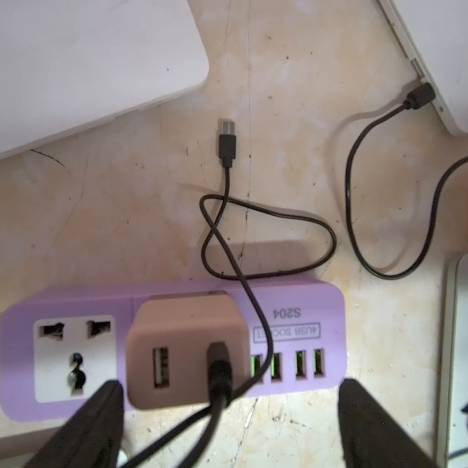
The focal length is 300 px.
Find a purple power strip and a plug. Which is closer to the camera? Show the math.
Purple power strip: pixel (301, 303), depth: about 14.6 cm
Plug: pixel (186, 339), depth: about 9.4 cm
Comparison: 9.4 < 14.6
Closer: plug
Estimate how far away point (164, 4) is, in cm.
15.4
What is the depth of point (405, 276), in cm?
17.8
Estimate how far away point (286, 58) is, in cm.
17.8
